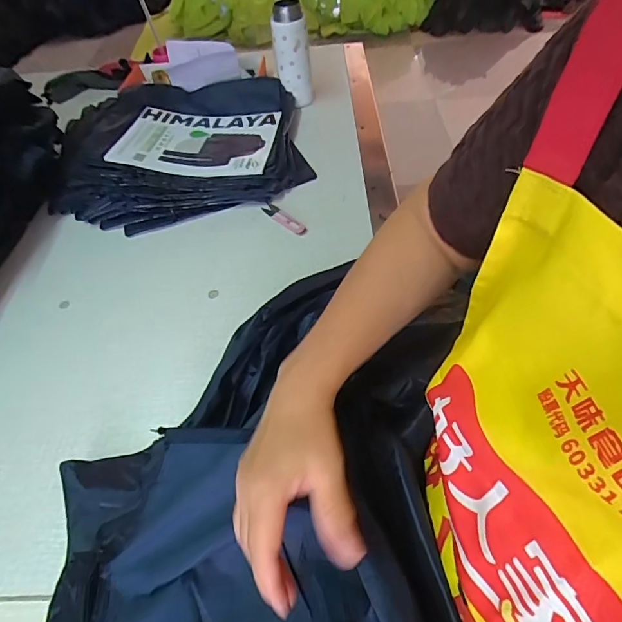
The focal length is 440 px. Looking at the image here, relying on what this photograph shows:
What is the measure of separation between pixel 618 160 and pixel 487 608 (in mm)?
225

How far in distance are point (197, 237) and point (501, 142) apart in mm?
533

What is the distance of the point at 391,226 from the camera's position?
0.377 metres

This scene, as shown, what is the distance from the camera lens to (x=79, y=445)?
19.56 inches

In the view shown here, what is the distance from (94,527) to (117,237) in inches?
17.74

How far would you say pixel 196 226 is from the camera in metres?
0.727

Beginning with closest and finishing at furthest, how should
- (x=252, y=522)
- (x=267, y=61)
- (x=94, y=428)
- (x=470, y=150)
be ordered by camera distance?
(x=252, y=522) < (x=470, y=150) < (x=94, y=428) < (x=267, y=61)

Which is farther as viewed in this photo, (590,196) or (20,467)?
(20,467)

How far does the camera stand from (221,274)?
0.648 m

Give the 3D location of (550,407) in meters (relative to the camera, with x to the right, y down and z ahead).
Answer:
(0.108, 0.044, 0.199)

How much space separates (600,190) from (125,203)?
69.7 centimetres

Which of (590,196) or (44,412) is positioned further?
(44,412)

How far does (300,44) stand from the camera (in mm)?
864

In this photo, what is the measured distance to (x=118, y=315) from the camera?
63.1cm

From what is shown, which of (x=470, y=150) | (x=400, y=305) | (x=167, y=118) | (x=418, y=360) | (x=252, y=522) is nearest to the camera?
(x=252, y=522)

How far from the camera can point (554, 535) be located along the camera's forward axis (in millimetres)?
193

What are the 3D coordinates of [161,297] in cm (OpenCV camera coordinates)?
(-21.6, -1.9, 63.6)

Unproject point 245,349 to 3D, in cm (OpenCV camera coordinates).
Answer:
(-7.0, 4.1, 47.4)

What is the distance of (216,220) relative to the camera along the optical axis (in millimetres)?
731

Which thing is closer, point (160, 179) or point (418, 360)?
point (418, 360)

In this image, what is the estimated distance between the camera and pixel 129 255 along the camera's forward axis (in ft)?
2.264

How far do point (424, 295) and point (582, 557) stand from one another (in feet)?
0.748

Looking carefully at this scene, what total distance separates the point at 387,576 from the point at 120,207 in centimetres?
66.9
